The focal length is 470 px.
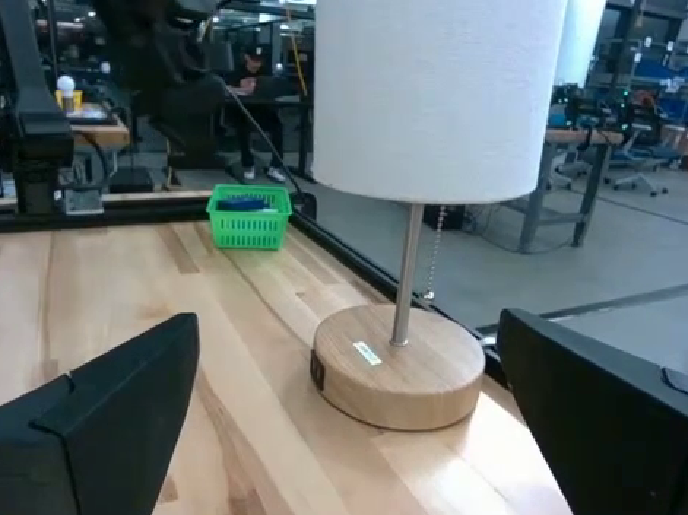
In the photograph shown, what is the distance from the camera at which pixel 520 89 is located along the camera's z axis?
270 millimetres

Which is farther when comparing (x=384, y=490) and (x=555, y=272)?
(x=555, y=272)

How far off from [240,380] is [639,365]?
340mm

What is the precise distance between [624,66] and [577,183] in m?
1.227

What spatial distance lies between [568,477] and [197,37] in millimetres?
516

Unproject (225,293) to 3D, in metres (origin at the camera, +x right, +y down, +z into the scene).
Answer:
(-0.132, 0.041, 0.520)

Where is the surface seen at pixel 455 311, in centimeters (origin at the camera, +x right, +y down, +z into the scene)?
(56.2, 27.7, 247.2)

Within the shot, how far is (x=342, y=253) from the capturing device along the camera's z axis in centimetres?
64.6

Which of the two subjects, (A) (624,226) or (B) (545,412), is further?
(A) (624,226)

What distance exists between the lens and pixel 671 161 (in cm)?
550.7

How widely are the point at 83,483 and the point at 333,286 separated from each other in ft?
1.653

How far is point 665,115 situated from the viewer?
511.6 cm

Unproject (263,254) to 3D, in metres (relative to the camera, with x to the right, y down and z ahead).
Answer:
(-0.109, -0.004, 0.637)

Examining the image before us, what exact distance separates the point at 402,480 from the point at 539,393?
23.9cm

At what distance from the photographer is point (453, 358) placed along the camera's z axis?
14.92 inches

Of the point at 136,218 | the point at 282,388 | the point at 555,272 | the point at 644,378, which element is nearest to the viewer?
the point at 644,378

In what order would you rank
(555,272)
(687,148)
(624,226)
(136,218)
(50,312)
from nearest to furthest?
1. (50,312)
2. (136,218)
3. (555,272)
4. (624,226)
5. (687,148)

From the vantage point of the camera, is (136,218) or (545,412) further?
(136,218)

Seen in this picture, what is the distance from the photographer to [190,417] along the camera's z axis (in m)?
0.335

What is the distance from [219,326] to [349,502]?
0.227 m

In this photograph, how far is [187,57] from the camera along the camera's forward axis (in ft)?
1.567

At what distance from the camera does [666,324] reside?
8.395 ft

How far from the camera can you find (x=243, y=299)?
0.513m
